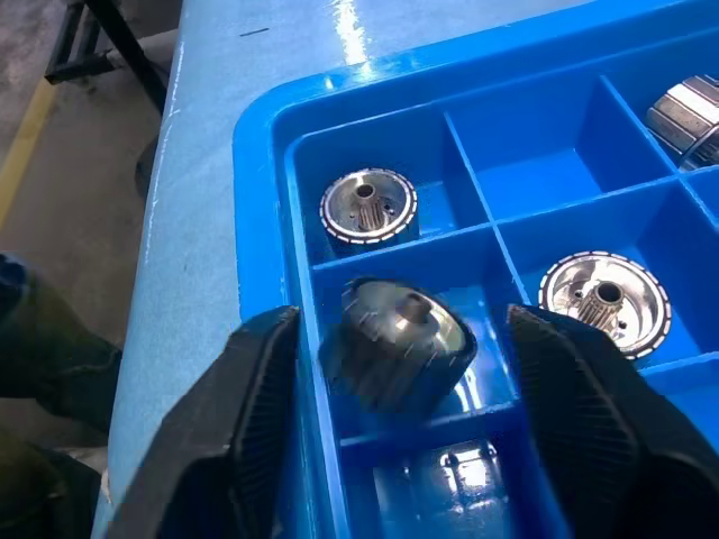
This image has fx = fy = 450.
Ignore everything else; how wide is the small shiny silver metal roller? Write numbers in words.
twenty-nine millimetres
